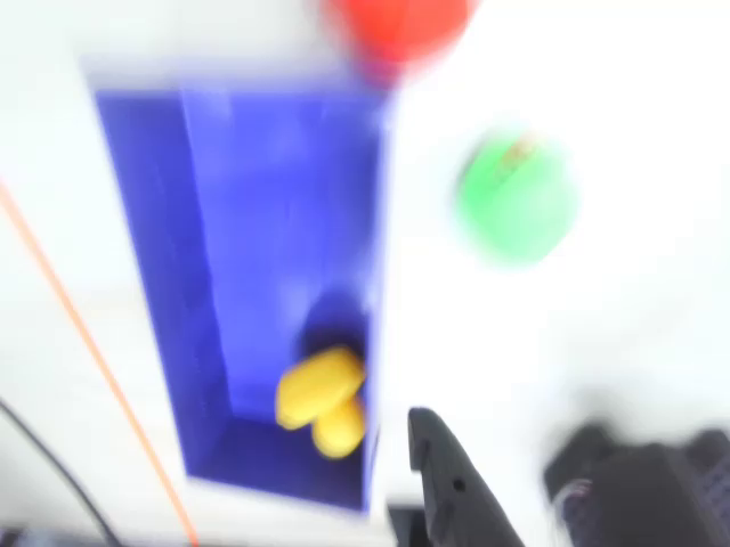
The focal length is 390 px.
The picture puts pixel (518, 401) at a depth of 26 centimetres.
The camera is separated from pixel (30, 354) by 35 centimetres.
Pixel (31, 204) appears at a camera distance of 29 centimetres.
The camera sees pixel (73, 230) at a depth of 29 centimetres.
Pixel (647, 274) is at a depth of 21 centimetres.
